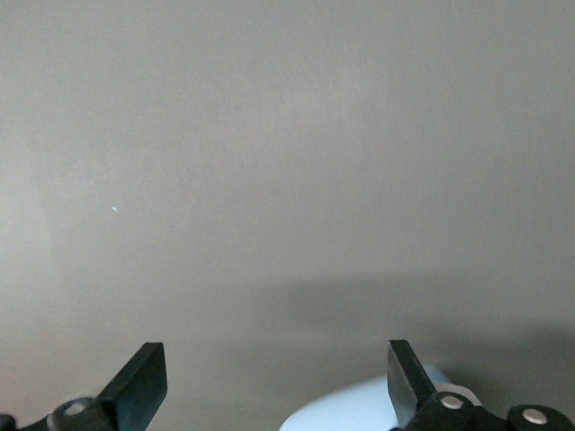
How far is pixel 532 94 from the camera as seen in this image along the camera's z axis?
0.190 m

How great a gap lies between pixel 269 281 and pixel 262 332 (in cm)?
4.3

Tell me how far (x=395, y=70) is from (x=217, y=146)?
0.147 m

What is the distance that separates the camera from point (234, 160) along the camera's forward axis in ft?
0.989

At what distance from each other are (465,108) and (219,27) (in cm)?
18.9

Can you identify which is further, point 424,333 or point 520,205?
point 424,333

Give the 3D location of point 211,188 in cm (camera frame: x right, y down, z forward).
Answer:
(-6.1, -2.2, 31.8)

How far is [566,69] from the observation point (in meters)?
0.182

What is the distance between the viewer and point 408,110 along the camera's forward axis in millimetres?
225

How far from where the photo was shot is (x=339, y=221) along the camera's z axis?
25.9cm

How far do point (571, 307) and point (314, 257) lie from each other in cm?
15.2

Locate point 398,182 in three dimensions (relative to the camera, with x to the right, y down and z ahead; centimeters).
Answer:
(6.7, -2.0, 23.4)

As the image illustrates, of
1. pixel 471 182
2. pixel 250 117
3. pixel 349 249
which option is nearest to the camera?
pixel 471 182

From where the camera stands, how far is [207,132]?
1.026 feet

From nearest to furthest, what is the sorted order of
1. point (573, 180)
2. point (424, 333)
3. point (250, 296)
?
point (573, 180) < point (424, 333) < point (250, 296)

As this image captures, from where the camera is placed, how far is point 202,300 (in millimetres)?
341

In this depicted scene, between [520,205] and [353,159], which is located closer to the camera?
[520,205]

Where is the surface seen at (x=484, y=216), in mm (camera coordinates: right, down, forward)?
(108, 1, 210)

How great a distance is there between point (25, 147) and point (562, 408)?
1.847 feet

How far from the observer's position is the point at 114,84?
14.49 inches

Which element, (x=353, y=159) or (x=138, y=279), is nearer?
(x=353, y=159)

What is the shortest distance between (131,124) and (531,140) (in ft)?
1.047

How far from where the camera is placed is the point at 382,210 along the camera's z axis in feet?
0.793
